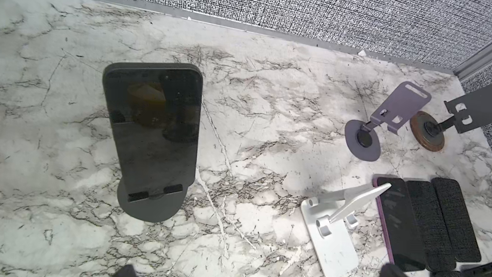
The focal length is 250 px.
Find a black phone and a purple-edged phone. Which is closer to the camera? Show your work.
Black phone: pixel (152, 93), depth ≈ 19.1 cm
Purple-edged phone: pixel (401, 234), depth ≈ 41.8 cm
Depths: 19.1 < 41.8
Closer to the camera: black phone
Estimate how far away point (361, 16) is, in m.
0.554
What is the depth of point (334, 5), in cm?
52.2
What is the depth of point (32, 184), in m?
0.282
